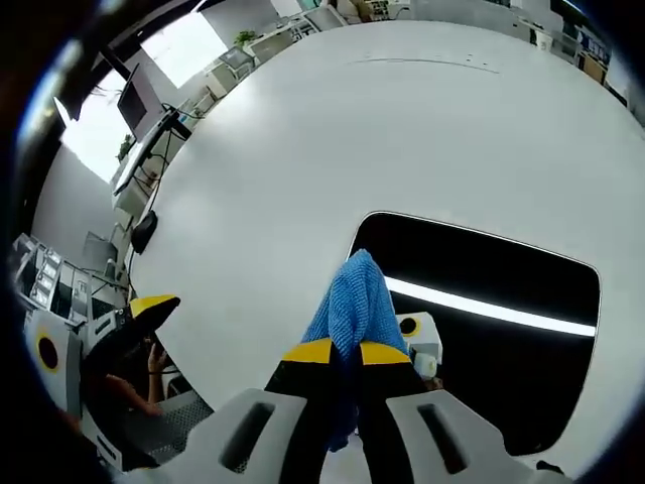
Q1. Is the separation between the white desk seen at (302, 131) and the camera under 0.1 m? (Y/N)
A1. N

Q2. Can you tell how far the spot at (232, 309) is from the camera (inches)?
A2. 6.8 in

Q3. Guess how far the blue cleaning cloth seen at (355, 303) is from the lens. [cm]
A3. 10.5 cm

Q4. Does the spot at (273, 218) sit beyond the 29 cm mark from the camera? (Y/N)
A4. N

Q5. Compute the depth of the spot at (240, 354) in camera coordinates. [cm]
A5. 15.4 cm

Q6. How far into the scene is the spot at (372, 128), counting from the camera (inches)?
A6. 8.0 in

